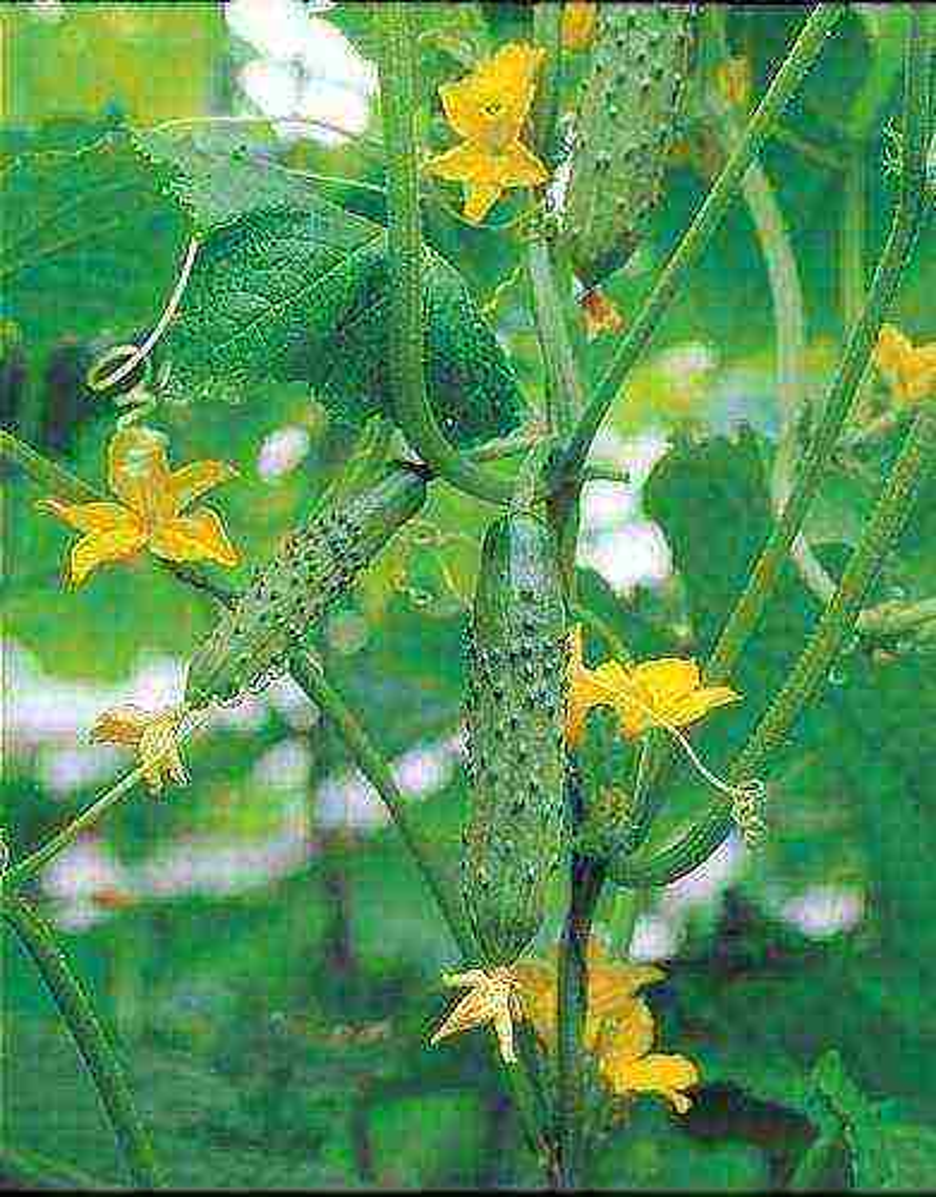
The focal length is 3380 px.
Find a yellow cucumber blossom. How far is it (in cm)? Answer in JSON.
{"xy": [147, 508], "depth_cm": 77.8}
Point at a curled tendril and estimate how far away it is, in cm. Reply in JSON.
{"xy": [736, 793], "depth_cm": 75.9}
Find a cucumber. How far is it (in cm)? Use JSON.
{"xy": [515, 733], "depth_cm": 74.8}
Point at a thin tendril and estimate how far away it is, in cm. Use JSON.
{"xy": [154, 336], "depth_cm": 78.0}
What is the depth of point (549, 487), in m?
0.800
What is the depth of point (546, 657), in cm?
75.7
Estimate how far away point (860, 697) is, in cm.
96.9
